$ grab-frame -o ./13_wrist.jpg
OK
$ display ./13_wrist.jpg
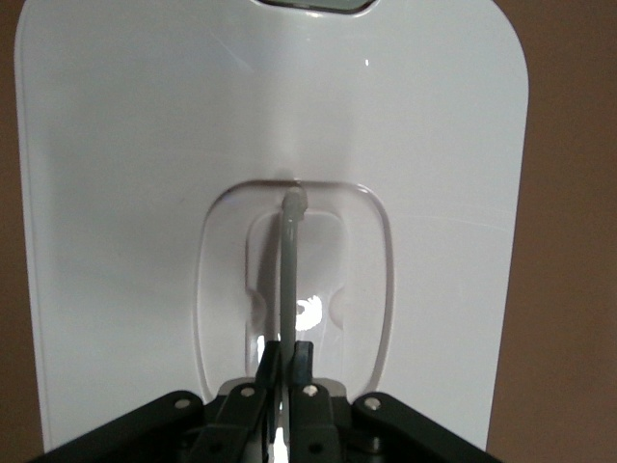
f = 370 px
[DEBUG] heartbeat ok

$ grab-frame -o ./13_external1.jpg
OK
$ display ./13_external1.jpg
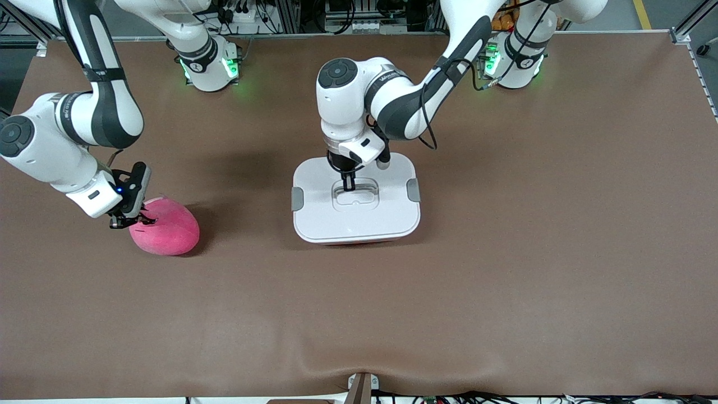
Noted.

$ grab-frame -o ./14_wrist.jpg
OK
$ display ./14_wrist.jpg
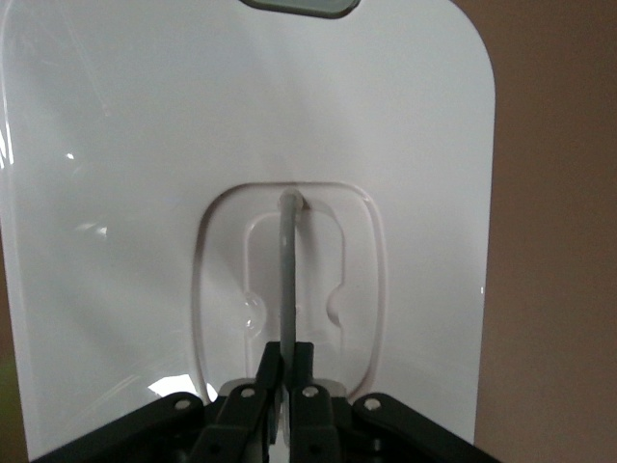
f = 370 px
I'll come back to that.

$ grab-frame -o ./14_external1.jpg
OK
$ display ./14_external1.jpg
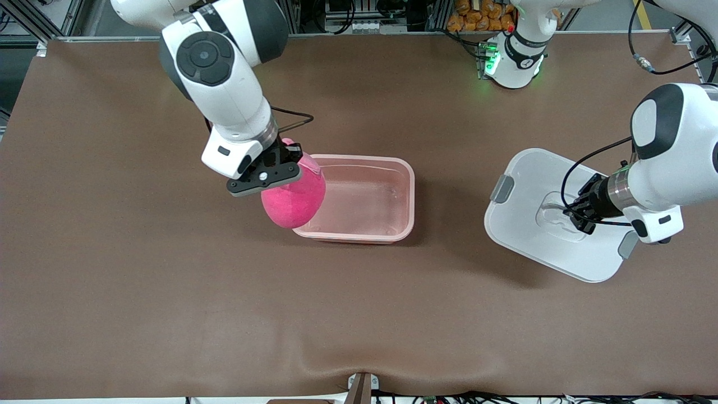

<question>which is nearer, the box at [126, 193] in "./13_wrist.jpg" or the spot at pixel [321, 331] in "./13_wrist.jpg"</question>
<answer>the box at [126, 193] in "./13_wrist.jpg"</answer>
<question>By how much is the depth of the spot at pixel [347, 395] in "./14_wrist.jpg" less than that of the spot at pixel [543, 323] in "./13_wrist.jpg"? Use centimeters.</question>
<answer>18.3 cm</answer>
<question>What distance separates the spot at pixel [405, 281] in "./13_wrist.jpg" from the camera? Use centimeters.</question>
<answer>~20.2 cm</answer>
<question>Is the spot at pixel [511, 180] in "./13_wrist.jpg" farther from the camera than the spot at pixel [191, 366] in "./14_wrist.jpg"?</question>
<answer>yes</answer>
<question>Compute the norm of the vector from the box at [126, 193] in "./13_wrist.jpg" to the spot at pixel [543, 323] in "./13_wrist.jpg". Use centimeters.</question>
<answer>~41.2 cm</answer>
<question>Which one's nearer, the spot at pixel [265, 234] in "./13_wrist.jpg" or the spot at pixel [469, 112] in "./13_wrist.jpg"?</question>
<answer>the spot at pixel [265, 234] in "./13_wrist.jpg"</answer>
